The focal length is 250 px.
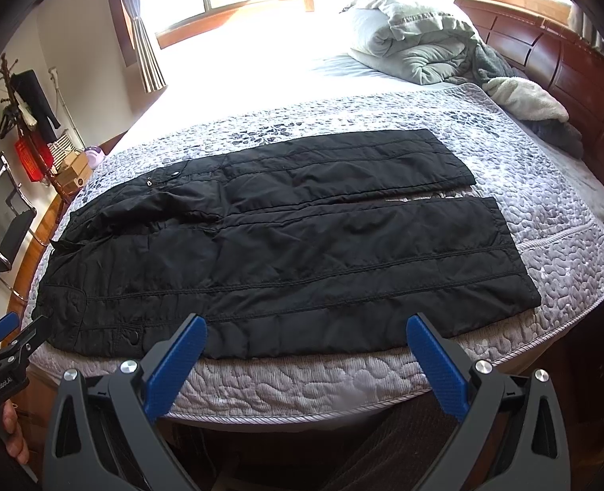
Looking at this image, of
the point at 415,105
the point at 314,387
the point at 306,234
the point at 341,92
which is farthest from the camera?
the point at 341,92

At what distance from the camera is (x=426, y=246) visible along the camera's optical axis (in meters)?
0.286

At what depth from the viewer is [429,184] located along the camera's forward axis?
1.138 ft

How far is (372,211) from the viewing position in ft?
1.077

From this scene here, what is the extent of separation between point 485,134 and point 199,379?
2.571 feet

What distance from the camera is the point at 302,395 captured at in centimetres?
21.9

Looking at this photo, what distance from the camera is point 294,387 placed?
0.223 meters

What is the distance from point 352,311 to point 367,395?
95 millimetres

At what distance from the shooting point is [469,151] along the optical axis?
41.8 cm

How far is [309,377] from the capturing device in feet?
0.744

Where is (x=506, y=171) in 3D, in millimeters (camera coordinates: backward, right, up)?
(-365, 435, 162)

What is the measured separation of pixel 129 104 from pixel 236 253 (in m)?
2.435

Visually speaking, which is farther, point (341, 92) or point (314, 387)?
point (341, 92)

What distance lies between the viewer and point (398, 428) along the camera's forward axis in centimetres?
19.3

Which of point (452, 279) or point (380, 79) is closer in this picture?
point (452, 279)

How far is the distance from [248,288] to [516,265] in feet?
1.217

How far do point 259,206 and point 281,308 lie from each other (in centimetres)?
16.8

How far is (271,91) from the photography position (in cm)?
79.8

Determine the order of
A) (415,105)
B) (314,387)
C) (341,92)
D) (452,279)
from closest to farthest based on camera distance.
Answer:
1. (314,387)
2. (452,279)
3. (415,105)
4. (341,92)

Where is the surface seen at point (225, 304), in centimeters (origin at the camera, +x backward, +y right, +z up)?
(-27.5, -9.1, -7.0)

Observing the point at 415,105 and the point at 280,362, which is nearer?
the point at 280,362

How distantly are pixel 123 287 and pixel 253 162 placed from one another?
314mm

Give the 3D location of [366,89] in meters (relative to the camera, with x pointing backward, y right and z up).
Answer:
(-0.705, 0.223, 0.547)
